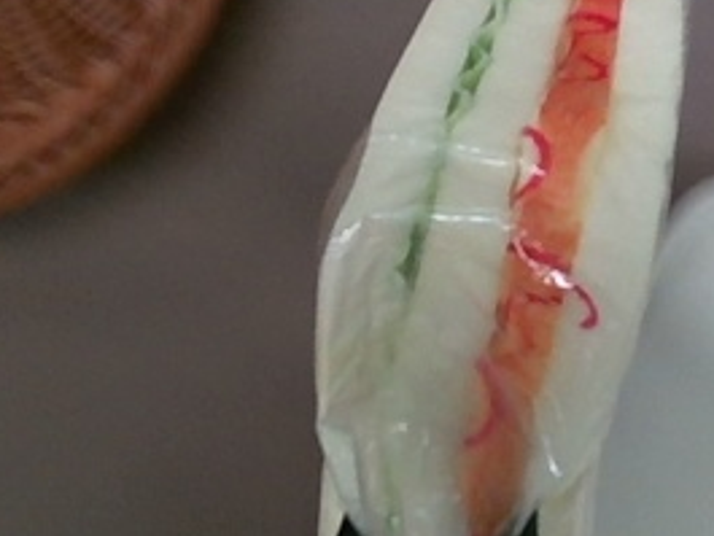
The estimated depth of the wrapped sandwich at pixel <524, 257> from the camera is 5.8 inches.
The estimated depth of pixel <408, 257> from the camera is 5.9 inches.
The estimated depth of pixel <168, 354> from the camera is 17.8 inches.
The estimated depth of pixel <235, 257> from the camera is 17.1 inches.
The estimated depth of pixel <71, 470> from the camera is 18.7 inches.
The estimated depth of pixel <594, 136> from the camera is 6.2 inches.
